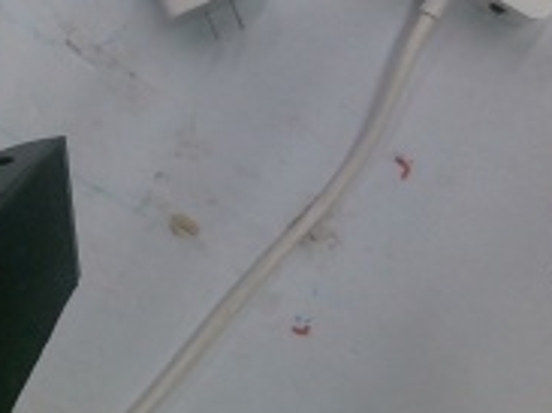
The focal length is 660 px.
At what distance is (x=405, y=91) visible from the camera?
1.025ft

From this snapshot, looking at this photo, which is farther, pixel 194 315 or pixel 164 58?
pixel 194 315

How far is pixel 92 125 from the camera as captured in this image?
1.076ft

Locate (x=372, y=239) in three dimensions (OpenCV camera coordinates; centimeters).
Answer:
(4.7, 1.6, 32.7)

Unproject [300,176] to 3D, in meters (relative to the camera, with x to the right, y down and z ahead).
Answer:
(0.012, -0.015, 0.324)

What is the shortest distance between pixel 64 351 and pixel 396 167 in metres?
0.199

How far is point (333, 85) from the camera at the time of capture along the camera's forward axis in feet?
1.032

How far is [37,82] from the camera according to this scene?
327 mm

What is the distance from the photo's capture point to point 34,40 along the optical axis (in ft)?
1.060

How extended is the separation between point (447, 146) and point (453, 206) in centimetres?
3.0

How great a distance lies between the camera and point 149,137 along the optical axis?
327mm

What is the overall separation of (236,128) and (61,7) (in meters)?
0.106

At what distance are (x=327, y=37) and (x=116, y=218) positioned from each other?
5.51 inches

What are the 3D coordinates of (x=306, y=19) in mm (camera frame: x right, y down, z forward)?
(14, -90, 310)

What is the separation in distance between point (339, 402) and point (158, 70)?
19.3 cm

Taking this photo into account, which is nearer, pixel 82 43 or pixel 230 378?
pixel 82 43

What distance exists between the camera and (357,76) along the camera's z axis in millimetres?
313

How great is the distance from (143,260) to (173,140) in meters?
0.065

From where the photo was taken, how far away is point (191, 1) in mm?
285

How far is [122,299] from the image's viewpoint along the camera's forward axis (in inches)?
13.54
